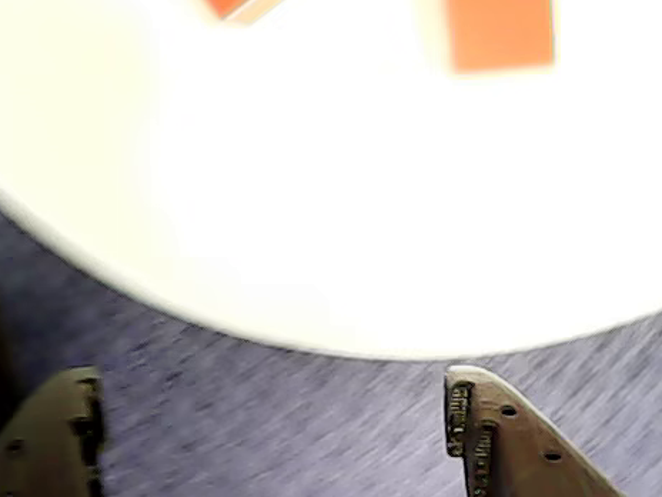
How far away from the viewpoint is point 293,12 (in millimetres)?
167

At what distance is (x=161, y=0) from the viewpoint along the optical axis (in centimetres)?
16.9

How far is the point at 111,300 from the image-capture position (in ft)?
0.579

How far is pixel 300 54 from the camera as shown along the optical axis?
16.8 centimetres

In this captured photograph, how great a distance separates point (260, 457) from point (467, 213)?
0.073 m

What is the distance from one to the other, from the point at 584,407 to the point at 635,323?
0.074 ft

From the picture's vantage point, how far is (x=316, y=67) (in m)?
0.167

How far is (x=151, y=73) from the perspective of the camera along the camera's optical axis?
16.9 cm

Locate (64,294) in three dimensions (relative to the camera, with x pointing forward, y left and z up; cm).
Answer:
(17.8, 6.4, -1.1)

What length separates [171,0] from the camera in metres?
0.169

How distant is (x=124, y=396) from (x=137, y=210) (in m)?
0.046

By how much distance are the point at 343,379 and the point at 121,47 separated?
0.090 meters

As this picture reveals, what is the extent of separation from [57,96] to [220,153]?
39 millimetres

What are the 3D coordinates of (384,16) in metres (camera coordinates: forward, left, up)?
(0.165, -0.012, 0.050)

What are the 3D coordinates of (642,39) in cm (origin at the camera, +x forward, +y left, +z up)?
(15.9, -7.0, 4.7)

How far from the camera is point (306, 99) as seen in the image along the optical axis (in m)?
0.168

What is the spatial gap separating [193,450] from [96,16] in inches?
4.07

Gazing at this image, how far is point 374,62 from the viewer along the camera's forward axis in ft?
0.545
